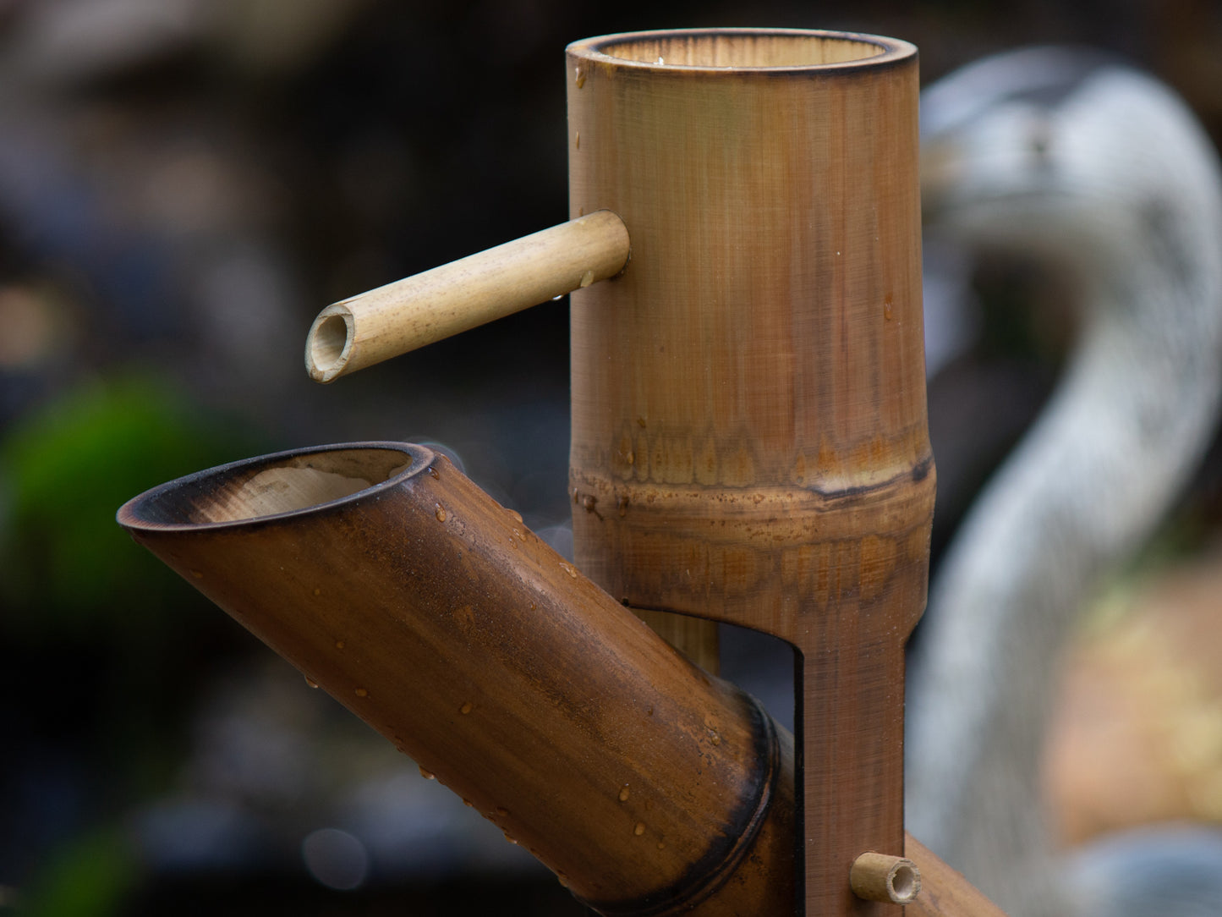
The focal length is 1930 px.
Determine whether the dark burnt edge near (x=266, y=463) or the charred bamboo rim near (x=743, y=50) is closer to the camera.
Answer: The dark burnt edge
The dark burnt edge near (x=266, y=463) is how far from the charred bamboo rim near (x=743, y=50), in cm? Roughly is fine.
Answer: 16 centimeters
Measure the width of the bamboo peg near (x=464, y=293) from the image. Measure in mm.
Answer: 15 millimeters
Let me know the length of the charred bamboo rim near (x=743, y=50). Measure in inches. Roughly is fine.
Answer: 3 inches
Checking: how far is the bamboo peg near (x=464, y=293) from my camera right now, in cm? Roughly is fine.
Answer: 42 centimeters
